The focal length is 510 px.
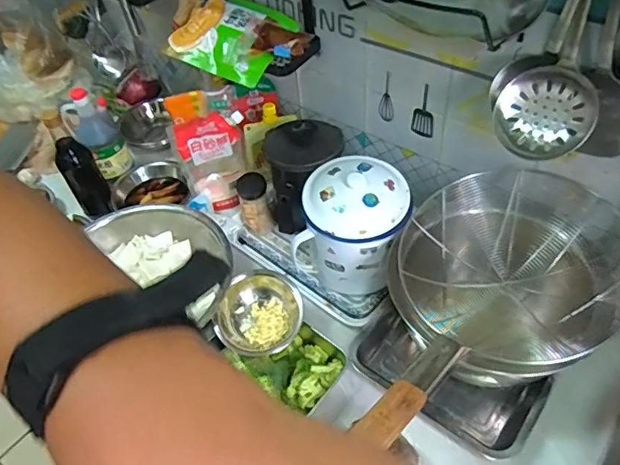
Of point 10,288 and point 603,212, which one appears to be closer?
point 10,288

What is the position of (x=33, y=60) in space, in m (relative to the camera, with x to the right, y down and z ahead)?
(-0.635, -0.396, 1.156)

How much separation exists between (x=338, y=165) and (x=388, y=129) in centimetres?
13.7

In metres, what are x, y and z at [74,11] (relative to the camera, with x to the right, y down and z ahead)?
(-0.562, -0.528, 1.204)

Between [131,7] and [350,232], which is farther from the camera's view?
[131,7]

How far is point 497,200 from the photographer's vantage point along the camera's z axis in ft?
2.552

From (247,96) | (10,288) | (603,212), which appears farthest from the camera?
(247,96)

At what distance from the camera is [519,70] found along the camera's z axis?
64.8 centimetres

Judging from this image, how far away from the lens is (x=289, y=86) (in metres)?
0.984

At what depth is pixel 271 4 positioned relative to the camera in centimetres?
88.1

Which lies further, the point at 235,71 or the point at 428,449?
the point at 235,71

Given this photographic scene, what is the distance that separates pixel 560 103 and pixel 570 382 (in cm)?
39.1

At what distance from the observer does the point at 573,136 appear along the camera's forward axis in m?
0.613

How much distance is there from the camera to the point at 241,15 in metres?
0.851

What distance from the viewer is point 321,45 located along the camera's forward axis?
868mm

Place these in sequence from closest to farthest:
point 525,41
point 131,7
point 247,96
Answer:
point 525,41, point 131,7, point 247,96

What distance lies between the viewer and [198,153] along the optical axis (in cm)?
93.9

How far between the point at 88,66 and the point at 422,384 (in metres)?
1.171

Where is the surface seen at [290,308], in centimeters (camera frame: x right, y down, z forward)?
(-3.0, 11.8, 78.6)

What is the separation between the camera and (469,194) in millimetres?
765

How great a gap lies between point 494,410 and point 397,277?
0.747 feet

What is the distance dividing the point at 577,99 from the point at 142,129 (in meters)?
0.930

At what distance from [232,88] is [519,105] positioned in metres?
0.550
